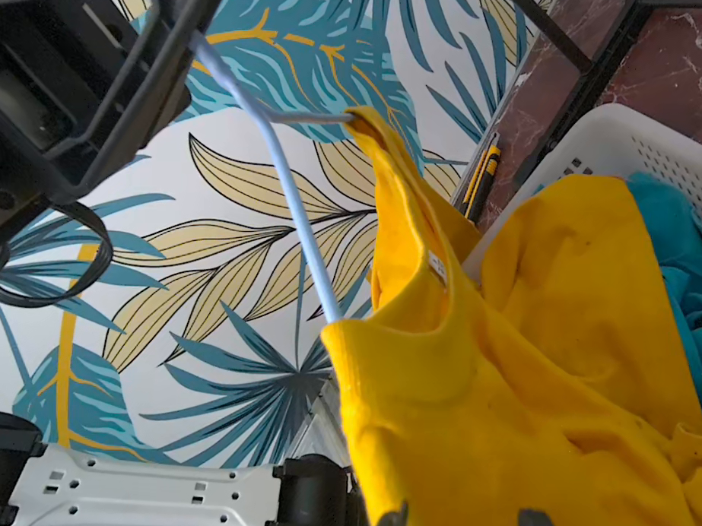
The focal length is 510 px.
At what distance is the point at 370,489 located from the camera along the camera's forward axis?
0.136m

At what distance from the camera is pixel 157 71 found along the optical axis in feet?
0.534

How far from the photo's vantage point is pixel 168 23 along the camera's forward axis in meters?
0.154

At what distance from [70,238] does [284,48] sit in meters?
0.342

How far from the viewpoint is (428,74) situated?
775 mm

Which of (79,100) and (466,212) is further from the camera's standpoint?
(466,212)

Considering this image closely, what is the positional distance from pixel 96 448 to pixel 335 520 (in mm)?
433

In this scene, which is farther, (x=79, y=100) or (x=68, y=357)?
(x=68, y=357)

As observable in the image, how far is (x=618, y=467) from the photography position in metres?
0.202

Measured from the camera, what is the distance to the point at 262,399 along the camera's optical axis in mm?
834

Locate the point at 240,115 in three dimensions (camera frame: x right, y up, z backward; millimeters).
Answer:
(-136, 183, -719)

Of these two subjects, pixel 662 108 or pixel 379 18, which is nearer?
pixel 662 108

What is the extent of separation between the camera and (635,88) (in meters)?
0.505

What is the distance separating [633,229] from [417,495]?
278 millimetres

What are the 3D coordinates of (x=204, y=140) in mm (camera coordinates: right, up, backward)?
(-178, 149, -714)

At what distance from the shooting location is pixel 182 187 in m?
0.722

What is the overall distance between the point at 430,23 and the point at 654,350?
0.632 metres

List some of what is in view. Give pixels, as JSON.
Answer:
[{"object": "yellow t-shirt", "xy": [572, 427]}, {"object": "light blue hanger", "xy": [314, 263]}]
